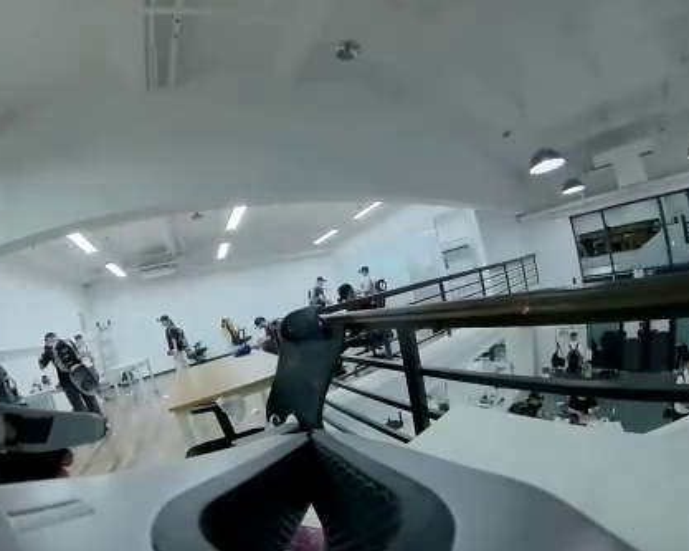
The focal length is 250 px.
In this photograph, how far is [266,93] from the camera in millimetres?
2402

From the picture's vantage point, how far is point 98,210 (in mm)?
1418

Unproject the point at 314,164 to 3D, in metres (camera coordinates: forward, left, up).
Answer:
(2.679, 0.310, 1.231)

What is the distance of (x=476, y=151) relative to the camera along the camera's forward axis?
4335mm

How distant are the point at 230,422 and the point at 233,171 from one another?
6.959 feet

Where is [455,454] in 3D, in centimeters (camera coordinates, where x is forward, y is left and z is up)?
(40.6, -23.3, -34.8)

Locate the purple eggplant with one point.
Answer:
[306,541]

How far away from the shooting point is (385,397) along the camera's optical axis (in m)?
1.056

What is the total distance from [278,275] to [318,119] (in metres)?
4.632

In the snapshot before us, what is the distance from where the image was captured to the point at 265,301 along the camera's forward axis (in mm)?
6434

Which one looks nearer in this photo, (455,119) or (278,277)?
(455,119)

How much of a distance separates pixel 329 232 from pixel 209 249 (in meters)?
3.157

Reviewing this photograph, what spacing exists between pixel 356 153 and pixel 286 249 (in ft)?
13.879

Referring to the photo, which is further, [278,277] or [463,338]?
[278,277]

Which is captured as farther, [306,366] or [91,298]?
[91,298]

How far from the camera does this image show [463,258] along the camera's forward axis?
5.479 metres

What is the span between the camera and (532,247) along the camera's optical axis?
576.2 centimetres

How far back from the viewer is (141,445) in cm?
177.8
